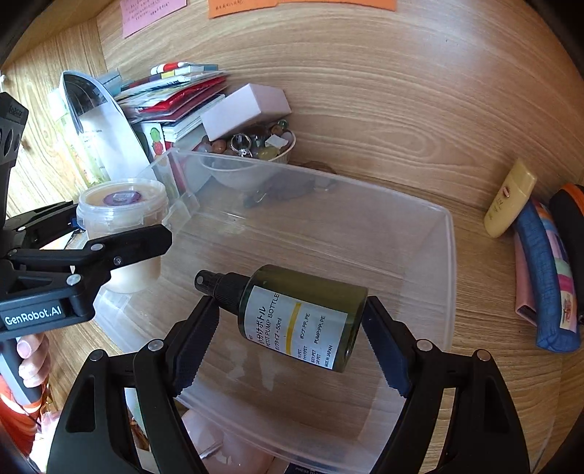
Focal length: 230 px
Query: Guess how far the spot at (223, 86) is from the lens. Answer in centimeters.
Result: 22 cm
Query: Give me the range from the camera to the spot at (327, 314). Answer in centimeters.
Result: 8 cm
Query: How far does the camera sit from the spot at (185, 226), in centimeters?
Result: 23 cm
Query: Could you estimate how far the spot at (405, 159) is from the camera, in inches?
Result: 9 in
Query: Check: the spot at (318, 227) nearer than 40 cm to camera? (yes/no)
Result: yes
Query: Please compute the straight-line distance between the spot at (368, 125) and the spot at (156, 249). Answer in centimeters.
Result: 24 cm
